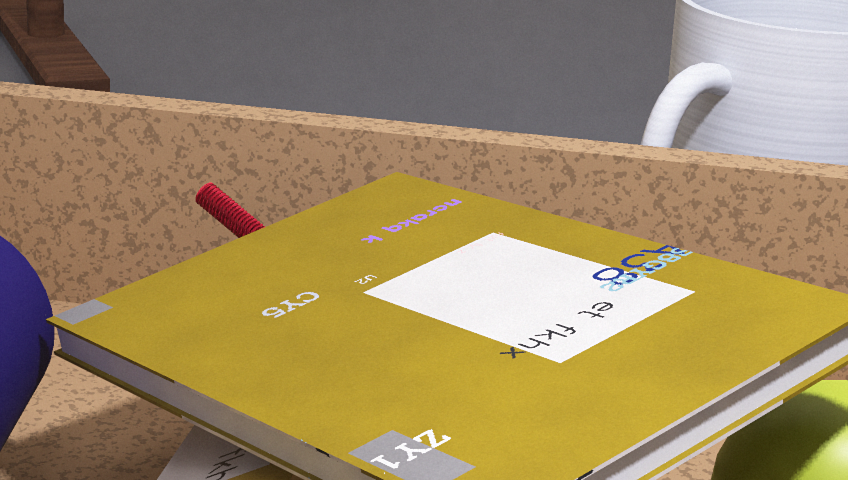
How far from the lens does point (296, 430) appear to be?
409 millimetres

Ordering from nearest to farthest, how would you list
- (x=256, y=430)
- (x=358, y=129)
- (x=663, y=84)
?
(x=256, y=430), (x=358, y=129), (x=663, y=84)

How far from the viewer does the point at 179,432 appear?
552 millimetres

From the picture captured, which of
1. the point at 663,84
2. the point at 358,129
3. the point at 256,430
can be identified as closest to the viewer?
the point at 256,430

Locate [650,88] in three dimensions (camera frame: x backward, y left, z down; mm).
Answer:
(-937, -114, -76)

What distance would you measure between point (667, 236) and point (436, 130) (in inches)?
3.21

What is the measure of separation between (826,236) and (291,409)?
22.9 cm

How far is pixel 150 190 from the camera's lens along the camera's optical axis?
620mm

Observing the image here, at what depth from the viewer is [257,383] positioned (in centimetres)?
43.4

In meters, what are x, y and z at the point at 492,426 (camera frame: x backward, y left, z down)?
(-0.397, -0.015, 0.040)

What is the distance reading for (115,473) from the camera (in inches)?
20.71

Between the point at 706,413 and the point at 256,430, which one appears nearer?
the point at 706,413

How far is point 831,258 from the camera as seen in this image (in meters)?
0.585

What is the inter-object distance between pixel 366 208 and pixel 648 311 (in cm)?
11.9

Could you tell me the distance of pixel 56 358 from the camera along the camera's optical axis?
59.6 centimetres

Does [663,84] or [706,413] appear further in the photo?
[663,84]

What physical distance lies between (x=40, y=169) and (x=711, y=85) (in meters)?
0.225

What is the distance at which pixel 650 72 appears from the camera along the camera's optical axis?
966mm

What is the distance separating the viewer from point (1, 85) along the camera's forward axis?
627 mm

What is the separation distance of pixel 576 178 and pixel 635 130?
0.284 m

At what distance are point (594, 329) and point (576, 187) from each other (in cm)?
16.2

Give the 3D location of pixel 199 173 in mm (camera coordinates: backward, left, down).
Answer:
(-614, 74, -22)

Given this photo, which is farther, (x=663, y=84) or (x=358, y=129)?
(x=663, y=84)
